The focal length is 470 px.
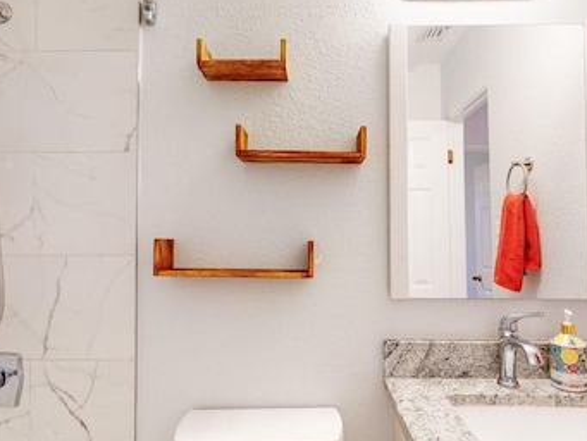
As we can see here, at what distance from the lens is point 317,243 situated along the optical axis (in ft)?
4.25

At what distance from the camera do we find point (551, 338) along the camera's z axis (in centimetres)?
127

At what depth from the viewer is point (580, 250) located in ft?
4.12

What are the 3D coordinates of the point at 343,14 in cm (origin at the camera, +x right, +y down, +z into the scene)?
(14, -57, 131)

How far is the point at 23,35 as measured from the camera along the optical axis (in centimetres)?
131

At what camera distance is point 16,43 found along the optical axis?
1.31 metres

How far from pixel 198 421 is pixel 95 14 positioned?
112cm

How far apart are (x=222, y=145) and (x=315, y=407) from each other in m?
0.75

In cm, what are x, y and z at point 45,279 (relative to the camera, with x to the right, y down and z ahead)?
(-67, 16, 129)

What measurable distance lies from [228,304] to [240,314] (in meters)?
0.04

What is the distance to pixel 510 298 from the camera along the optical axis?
4.14 ft

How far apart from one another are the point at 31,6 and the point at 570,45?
1.48m

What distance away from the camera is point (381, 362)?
1281 millimetres

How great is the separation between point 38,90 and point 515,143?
4.26 ft

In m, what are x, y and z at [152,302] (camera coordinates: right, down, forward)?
(-0.38, 0.22, 1.30)

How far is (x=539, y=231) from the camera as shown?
125 centimetres

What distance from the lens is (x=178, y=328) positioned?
51.1 inches

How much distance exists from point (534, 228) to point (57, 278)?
1.29 m
